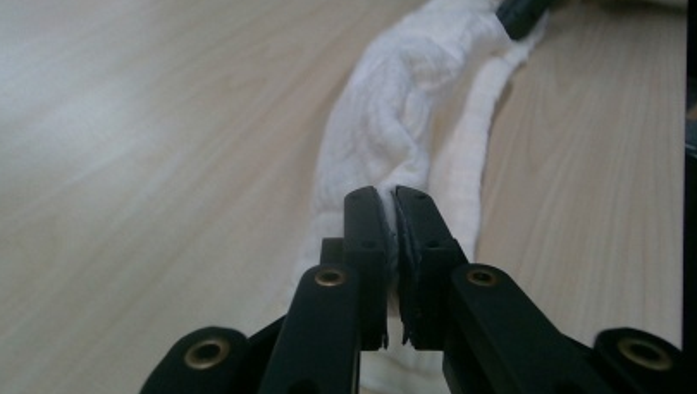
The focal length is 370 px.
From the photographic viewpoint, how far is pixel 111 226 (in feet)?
0.557

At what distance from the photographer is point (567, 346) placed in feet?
0.175

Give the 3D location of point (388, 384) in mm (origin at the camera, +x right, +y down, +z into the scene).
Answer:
(12, 55, 109)

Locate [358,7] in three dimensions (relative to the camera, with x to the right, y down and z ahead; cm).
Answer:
(0.8, -15.6, 30.4)

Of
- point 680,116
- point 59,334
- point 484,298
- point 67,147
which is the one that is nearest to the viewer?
point 484,298

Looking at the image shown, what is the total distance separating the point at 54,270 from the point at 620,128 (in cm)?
30.8

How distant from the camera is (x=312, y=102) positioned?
0.226m

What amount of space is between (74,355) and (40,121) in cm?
14.7

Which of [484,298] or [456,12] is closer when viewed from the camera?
[484,298]

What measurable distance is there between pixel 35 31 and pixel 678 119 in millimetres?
442

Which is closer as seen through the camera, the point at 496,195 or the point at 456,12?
the point at 496,195

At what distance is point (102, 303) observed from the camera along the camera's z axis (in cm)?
14.8

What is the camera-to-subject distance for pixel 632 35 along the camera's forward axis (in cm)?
29.7

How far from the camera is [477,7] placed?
26.5cm

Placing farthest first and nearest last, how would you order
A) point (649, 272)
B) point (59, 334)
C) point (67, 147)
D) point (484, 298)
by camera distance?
point (67, 147)
point (649, 272)
point (59, 334)
point (484, 298)

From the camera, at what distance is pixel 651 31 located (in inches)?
11.92

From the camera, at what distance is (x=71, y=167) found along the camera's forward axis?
19.0 centimetres

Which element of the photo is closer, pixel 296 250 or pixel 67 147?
pixel 296 250

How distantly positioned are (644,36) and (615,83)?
0.086 m

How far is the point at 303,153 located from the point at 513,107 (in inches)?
5.34

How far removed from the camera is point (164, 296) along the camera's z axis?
0.151m

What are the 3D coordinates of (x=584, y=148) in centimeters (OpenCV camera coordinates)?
(13.6, -2.8, 21.3)

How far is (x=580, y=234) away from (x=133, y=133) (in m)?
0.239
